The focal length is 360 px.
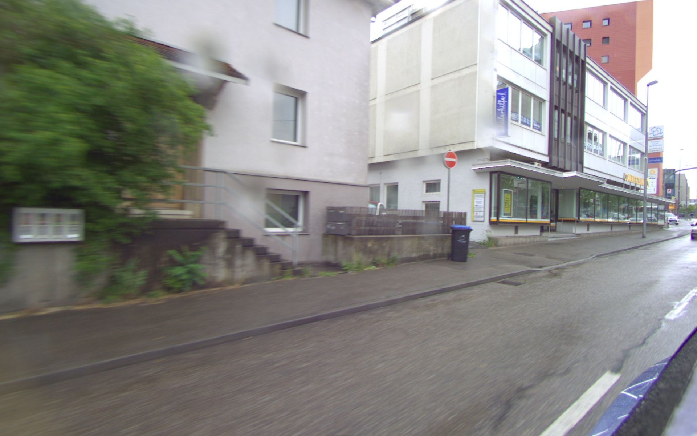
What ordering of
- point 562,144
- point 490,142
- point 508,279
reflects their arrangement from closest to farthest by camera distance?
point 508,279 → point 490,142 → point 562,144

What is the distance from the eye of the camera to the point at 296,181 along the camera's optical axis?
9414mm

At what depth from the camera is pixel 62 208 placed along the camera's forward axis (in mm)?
5171

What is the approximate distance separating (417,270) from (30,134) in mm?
7557

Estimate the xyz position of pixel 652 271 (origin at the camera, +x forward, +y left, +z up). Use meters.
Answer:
(9.82, -8.43, -1.50)

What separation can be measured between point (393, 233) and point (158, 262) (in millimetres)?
6008

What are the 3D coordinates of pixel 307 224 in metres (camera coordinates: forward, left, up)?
(9.79, 1.00, -0.29)

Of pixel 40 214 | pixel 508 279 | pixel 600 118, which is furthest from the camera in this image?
pixel 600 118

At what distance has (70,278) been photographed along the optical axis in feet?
17.5

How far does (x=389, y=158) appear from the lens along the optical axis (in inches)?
793

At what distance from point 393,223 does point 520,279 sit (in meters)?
3.39

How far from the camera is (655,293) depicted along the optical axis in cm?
709

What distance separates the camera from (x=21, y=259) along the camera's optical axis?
4.98 m

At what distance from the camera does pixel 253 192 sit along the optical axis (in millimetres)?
8650

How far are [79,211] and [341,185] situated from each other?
639 centimetres

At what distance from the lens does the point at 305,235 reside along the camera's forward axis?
31.5 feet

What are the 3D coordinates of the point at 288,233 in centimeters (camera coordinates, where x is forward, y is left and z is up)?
(923, 143, -48)

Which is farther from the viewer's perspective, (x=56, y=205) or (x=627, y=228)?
(x=627, y=228)

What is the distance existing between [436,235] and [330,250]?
352 cm

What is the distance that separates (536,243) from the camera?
16175mm

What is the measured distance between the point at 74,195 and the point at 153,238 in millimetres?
1414

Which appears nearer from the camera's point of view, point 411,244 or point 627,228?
point 411,244

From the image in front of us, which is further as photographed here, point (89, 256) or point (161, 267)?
point (161, 267)
